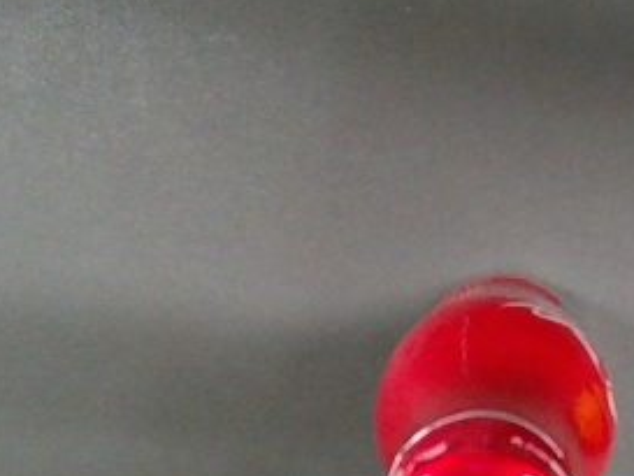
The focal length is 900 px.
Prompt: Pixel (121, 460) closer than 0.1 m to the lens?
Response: no

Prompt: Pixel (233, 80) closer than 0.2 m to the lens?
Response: no

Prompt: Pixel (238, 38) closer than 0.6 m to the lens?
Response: yes

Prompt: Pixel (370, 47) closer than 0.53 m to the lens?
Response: yes

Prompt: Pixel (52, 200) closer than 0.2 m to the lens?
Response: no

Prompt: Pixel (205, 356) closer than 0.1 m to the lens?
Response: no

